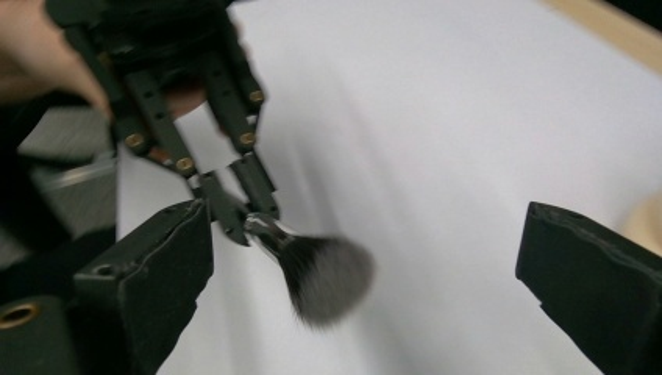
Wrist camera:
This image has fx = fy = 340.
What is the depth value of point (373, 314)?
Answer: Approximately 8.5 in
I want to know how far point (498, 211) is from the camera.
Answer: Approximately 9.8 in
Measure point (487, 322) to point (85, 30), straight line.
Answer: Approximately 10.2 in
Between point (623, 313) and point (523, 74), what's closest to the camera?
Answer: Point (623, 313)
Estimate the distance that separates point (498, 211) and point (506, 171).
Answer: Approximately 1.6 in
